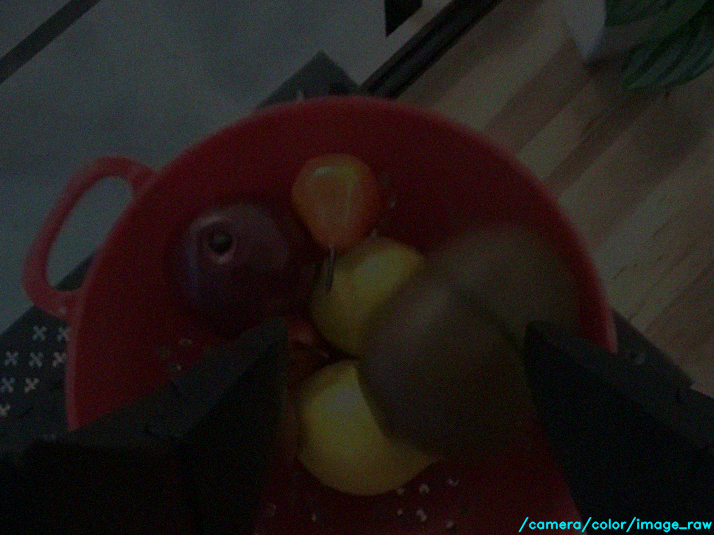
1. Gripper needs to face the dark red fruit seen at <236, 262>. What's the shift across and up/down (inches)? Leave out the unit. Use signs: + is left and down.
[2, 0]
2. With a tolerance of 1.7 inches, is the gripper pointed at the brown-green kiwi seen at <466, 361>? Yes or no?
yes
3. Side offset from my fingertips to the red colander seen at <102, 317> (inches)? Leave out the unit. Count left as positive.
4
